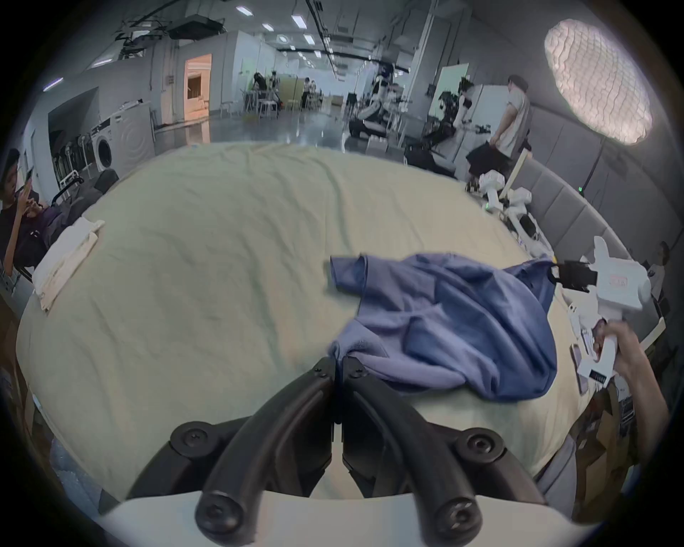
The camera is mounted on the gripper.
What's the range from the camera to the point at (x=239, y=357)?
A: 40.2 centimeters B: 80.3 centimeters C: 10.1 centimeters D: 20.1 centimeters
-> D: 20.1 centimeters
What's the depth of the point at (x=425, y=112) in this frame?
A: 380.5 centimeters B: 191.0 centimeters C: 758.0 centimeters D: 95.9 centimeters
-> A: 380.5 centimeters
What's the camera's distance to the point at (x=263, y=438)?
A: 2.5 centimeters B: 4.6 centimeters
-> B: 4.6 centimeters
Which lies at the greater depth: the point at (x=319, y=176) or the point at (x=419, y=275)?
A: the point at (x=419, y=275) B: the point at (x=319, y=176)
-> B: the point at (x=319, y=176)
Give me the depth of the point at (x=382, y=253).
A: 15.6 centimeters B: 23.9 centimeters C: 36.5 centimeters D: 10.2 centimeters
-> C: 36.5 centimeters
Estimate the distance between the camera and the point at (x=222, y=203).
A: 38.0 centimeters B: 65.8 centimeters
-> A: 38.0 centimeters
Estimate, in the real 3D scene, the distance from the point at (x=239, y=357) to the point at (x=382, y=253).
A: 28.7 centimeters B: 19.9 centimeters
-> A: 28.7 centimeters
